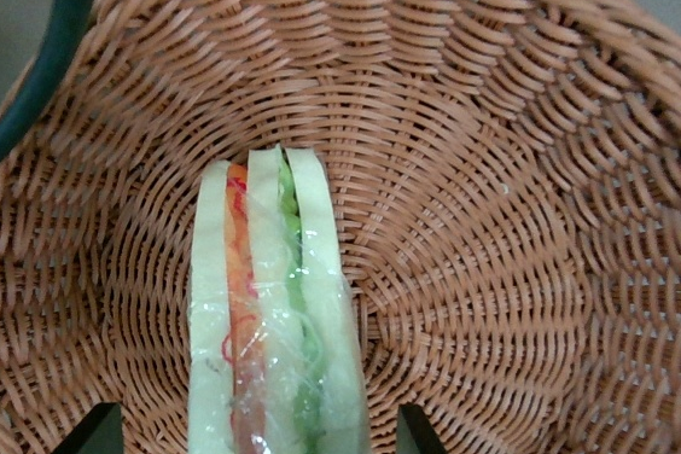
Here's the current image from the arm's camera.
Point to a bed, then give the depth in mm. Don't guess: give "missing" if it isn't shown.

missing

i need the depth for the sandwich
(Unit: mm) Leave out the unit. Don't guess: give "missing" if it isn't shown.

130

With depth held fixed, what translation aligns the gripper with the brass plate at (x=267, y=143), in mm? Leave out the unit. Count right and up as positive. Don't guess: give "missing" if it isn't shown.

missing

